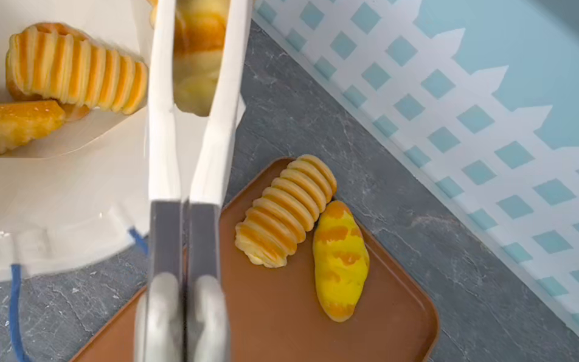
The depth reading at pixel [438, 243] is 60.8cm.
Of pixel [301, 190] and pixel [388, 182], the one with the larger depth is pixel [388, 182].
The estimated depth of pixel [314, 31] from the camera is 62.7cm.
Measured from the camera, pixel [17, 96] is 36.0cm away.
